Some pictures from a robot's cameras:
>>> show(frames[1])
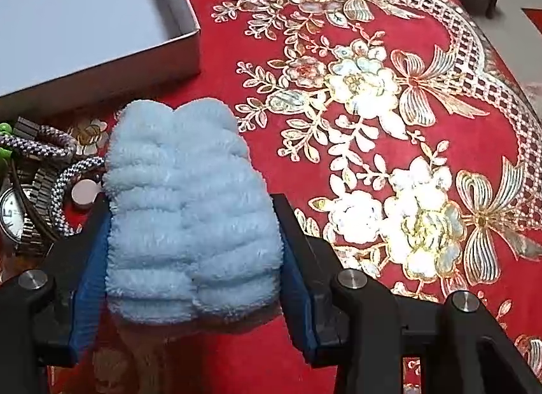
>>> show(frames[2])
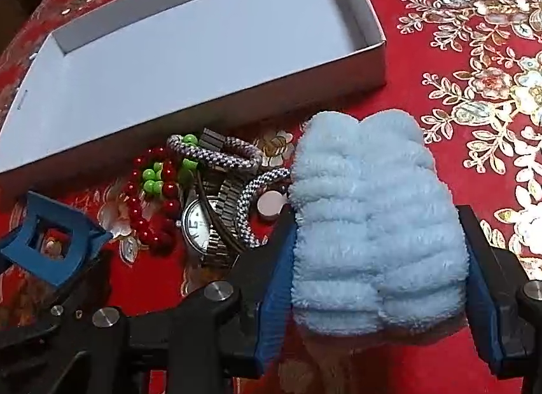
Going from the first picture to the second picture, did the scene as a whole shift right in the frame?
Yes

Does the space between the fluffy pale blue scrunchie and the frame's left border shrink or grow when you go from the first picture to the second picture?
Grow

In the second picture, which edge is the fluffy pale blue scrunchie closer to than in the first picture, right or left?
Right

